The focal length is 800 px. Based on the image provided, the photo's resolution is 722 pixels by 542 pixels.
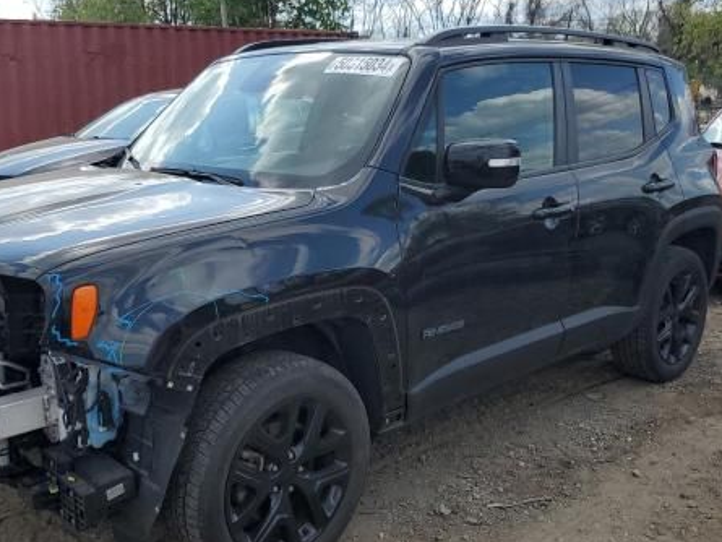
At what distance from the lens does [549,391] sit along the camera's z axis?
184 inches

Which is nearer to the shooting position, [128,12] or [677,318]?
[677,318]

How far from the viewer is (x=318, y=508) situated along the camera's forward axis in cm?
287

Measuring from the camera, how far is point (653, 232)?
172 inches

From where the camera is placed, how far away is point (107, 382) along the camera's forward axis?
7.84 feet

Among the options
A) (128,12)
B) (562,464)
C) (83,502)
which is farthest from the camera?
(128,12)

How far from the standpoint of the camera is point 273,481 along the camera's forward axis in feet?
8.90

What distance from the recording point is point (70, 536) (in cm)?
308

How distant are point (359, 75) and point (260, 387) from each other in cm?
144

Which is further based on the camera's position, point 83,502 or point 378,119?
point 378,119

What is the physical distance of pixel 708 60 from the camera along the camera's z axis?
21.6 m

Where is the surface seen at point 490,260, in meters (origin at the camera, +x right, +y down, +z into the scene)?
(0.54, -0.04, 3.38)

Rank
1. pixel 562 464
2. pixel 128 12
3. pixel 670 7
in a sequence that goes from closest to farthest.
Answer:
pixel 562 464 → pixel 128 12 → pixel 670 7

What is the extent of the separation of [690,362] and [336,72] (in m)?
3.06

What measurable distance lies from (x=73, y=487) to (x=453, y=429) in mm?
2260

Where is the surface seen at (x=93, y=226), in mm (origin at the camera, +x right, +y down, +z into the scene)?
(-874, -146, 2581)

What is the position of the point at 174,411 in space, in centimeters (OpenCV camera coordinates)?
(-57, 43, 243)

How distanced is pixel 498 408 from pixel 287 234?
219 centimetres

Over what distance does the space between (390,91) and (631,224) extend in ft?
5.54

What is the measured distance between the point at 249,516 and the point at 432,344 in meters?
1.00

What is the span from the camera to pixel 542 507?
3.45 metres

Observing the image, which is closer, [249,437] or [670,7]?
[249,437]

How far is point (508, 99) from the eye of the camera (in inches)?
143
